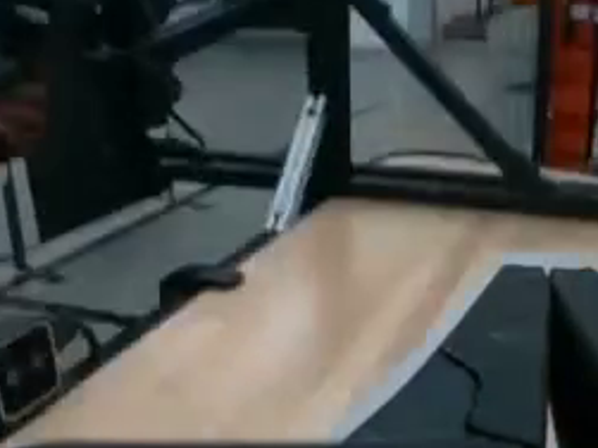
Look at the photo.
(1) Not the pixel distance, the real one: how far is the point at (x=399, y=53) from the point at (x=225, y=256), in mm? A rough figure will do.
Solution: 256 millimetres
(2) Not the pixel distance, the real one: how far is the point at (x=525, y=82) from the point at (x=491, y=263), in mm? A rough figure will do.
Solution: 2254 millimetres
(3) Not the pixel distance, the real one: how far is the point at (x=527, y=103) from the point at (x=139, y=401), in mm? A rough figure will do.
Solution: 2526 millimetres
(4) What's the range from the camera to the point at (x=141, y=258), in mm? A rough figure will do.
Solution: 2989 millimetres
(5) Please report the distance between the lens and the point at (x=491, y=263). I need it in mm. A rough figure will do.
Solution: 641 millimetres
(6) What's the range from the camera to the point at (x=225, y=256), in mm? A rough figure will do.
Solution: 694 millimetres
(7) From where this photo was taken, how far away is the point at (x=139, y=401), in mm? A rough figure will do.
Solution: 482 millimetres
